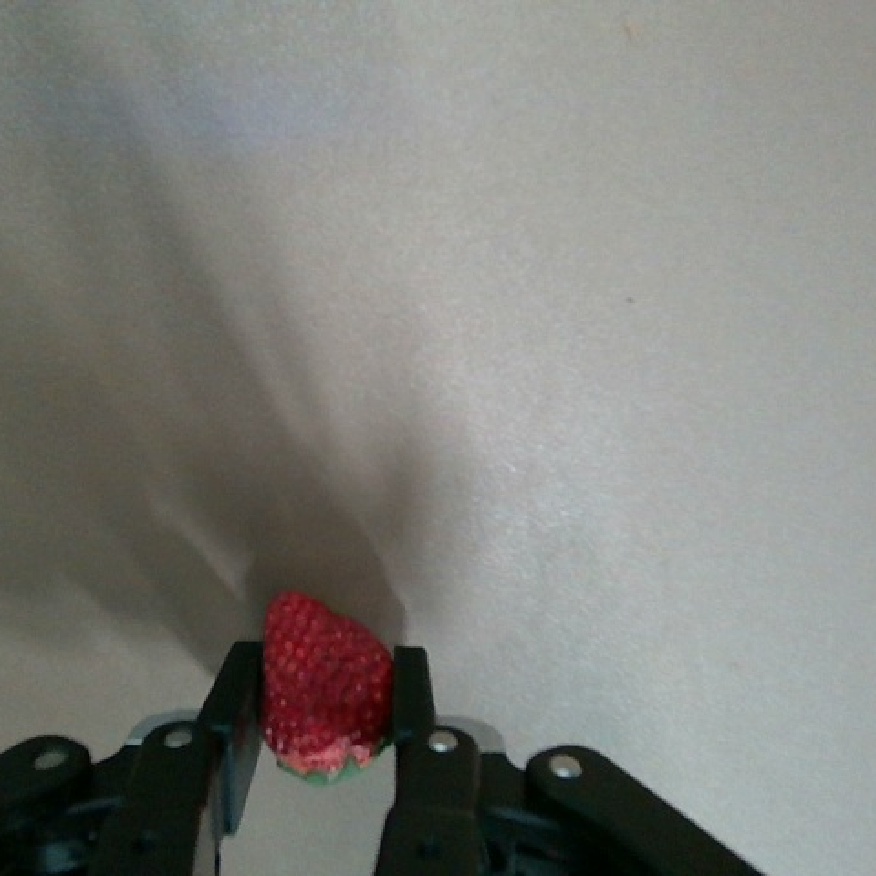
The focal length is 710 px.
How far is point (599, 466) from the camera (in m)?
0.152
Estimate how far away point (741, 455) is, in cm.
15.3
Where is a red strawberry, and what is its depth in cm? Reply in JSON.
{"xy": [323, 665], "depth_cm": 14.1}
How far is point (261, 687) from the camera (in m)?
0.148
